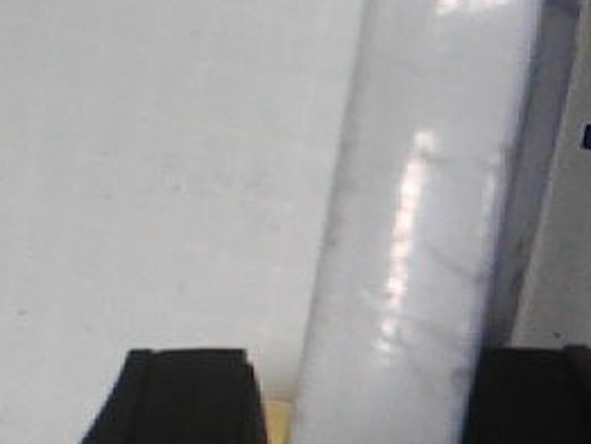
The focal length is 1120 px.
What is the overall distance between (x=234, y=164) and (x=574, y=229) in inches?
5.67

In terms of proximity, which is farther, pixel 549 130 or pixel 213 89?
pixel 213 89

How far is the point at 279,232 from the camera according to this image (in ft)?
1.068

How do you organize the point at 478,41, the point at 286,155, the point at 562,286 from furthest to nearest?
the point at 286,155
the point at 562,286
the point at 478,41

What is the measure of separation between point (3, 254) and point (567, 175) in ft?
0.721

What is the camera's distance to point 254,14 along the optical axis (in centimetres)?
32.6

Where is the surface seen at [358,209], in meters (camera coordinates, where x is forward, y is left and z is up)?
(0.096, -0.005, 0.001)

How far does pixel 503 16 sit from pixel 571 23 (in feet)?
0.045

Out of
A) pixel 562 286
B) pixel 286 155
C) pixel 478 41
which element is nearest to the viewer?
pixel 478 41

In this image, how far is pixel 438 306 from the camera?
9.5cm

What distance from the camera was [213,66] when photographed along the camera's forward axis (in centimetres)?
33.5

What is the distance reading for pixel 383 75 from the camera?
95 millimetres

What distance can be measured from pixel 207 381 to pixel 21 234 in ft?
0.906

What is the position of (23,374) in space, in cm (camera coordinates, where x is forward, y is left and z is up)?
(35.9, 8.4, -4.7)

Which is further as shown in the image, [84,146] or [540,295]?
[84,146]

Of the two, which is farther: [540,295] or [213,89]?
[213,89]

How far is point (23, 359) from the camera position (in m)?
0.360

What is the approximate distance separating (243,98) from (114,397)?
0.233 metres

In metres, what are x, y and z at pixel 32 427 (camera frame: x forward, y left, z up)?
(0.354, 0.080, -0.062)

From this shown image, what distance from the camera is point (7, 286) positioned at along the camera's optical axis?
36.7 centimetres

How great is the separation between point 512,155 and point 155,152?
262mm

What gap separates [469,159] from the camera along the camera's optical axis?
0.093 m

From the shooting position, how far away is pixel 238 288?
332mm
